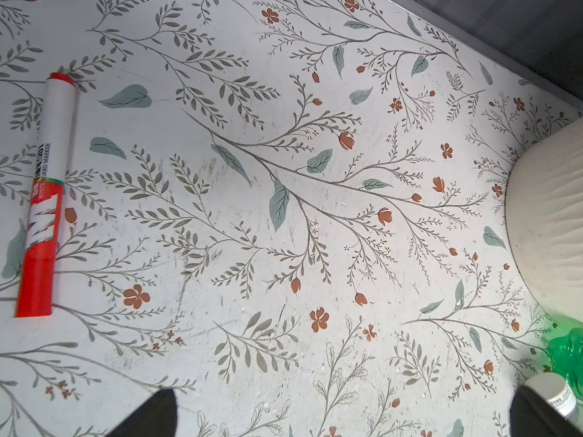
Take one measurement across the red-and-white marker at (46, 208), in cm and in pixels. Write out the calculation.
Physical span ≈ 14.2 cm
Opposite edges: (33, 316), (63, 74)
Span in pixels = √((63 − 33)² + (316 − 74)²) = 244 px
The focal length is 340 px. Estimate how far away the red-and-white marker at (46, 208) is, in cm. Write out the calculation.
Depth = focal length × physical span ÷ span in pixels = 340 × 14.2 ÷ 244 = 19.8 cm
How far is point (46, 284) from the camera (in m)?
0.197
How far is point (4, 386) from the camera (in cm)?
18.8
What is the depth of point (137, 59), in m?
0.255
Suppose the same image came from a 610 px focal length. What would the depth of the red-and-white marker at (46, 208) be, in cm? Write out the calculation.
Depth = focal length × physical span ÷ span in pixels = 610 × 14.2 ÷ 244 = 35.5 cm
